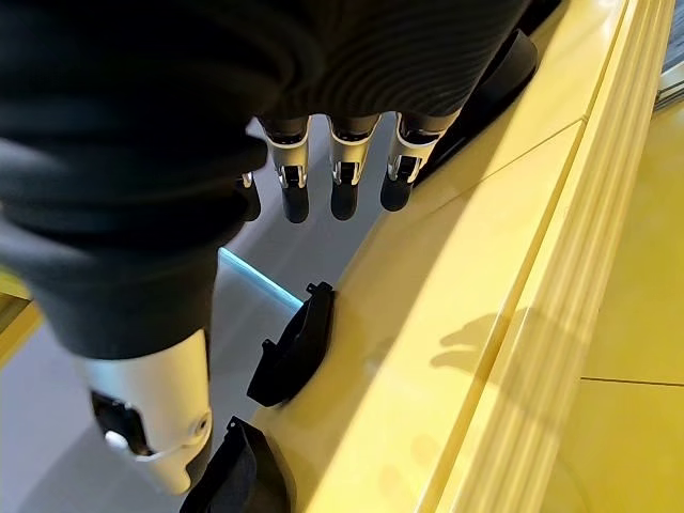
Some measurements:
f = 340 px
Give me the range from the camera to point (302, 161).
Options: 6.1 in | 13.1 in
6.1 in

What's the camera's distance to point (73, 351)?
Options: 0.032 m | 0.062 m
0.062 m

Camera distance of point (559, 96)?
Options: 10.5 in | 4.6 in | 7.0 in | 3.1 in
10.5 in

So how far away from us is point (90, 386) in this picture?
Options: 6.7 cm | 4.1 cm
6.7 cm

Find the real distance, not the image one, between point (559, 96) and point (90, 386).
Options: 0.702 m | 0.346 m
0.346 m

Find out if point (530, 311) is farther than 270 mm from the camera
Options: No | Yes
No

